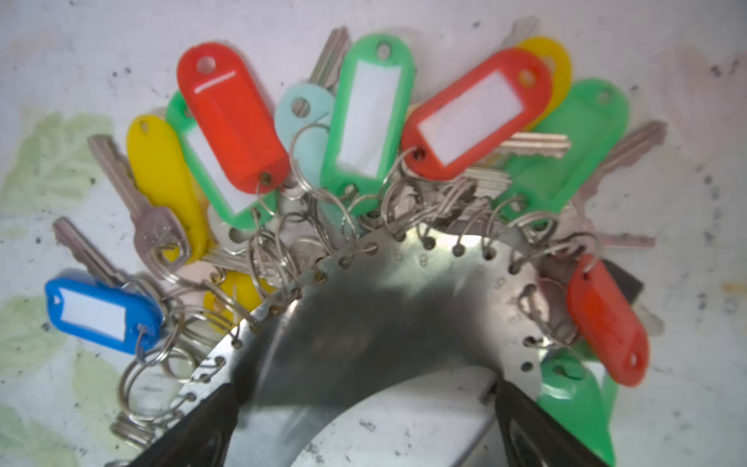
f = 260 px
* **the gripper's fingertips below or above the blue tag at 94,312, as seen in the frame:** below
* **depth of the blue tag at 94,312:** 0.10 meters
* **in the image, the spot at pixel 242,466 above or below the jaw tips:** below
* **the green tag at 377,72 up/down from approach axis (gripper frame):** 0.10 meters up
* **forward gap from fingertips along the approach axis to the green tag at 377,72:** 0.03 meters
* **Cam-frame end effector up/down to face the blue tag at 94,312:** up
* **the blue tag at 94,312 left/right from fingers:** 0.10 meters left
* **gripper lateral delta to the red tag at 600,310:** 0.07 meters right
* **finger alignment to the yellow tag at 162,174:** 0.07 meters left / 0.07 meters up
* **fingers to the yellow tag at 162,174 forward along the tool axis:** 0.03 meters
